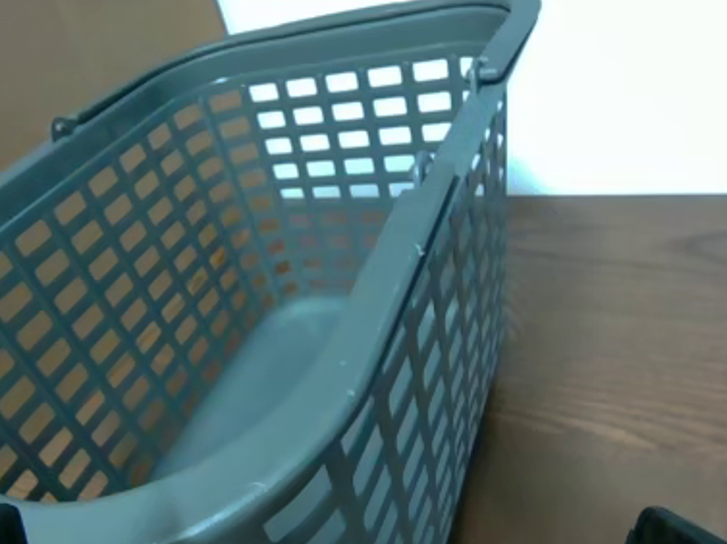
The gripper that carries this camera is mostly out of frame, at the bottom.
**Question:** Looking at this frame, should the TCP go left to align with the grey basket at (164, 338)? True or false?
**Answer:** true

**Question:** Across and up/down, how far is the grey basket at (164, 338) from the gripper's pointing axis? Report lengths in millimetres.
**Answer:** left 120, then down 154

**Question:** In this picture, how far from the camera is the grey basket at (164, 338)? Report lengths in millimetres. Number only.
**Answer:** 483

